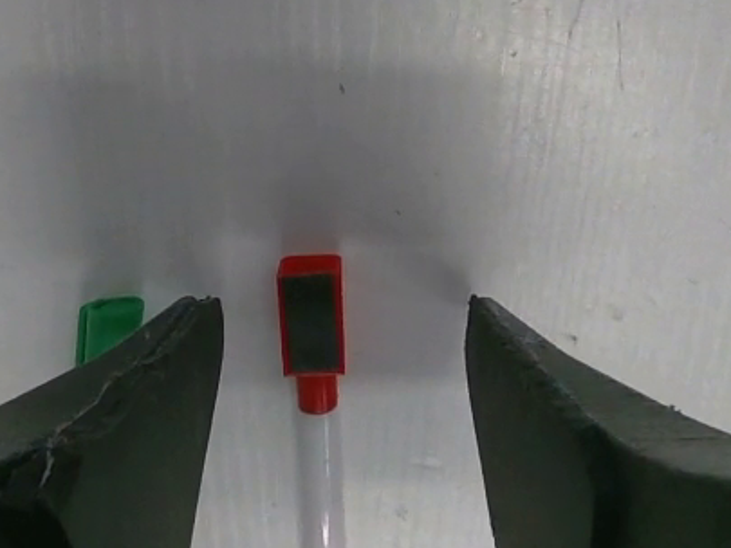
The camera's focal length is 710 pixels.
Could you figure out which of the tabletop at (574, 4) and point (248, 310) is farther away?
The farther one is point (248, 310).
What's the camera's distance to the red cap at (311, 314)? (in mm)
Depth: 145mm.
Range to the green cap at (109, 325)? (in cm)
Around 14.9cm.
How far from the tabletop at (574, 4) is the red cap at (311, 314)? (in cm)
About 8.0cm.
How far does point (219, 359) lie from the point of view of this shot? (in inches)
5.9in or so.
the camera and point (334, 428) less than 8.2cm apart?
No
